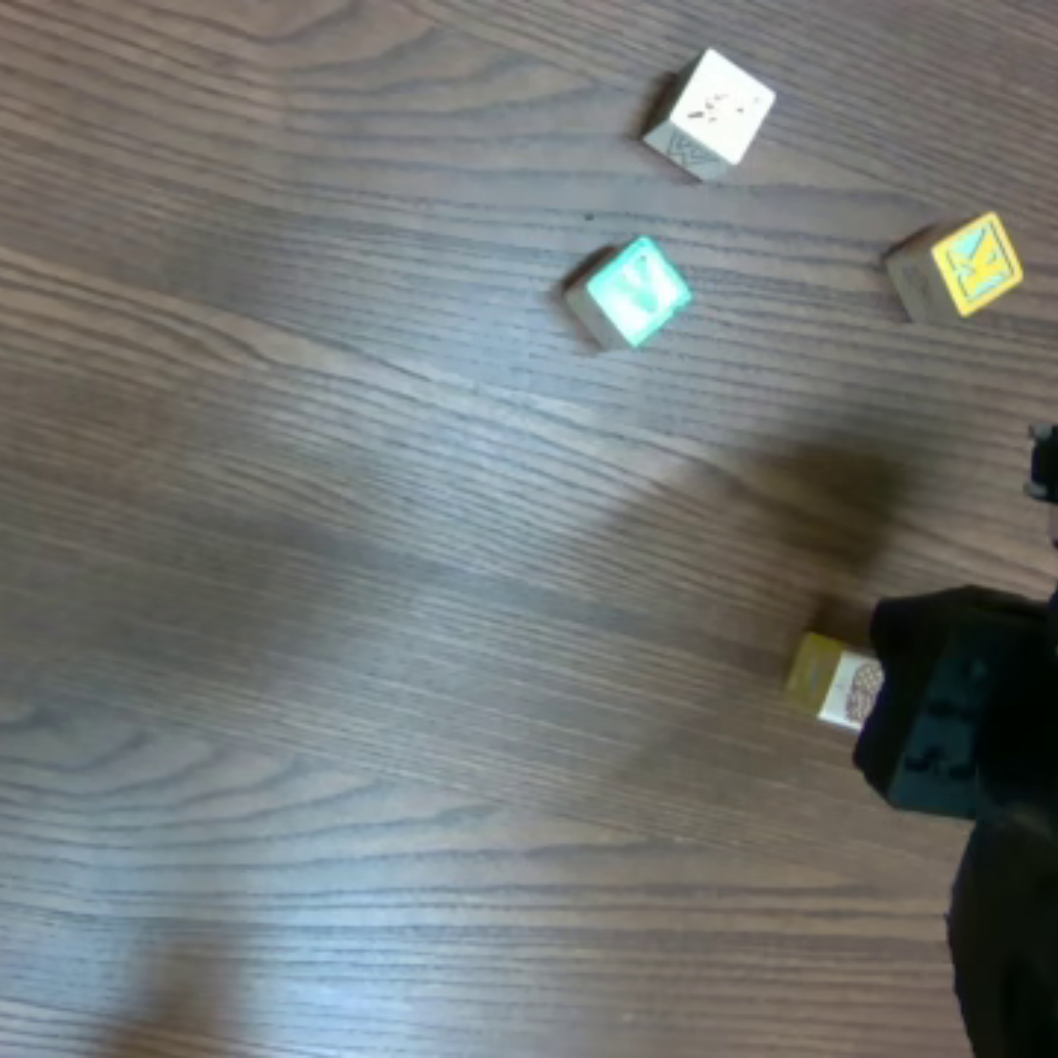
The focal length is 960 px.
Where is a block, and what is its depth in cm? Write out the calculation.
Pixel: (706, 127)
Opposite edges: (671, 90), (748, 143)
Size in the image = √((748 - 671)² + (143 - 90)²) = 93 px
Physical size ≈ 3.4 cm
Distance from the camera = focal length × physical size / size in the image = 960 × 3.4 / 93 = 35.1 cm
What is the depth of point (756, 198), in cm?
37.4
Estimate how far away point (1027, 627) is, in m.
0.278
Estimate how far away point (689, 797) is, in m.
0.405
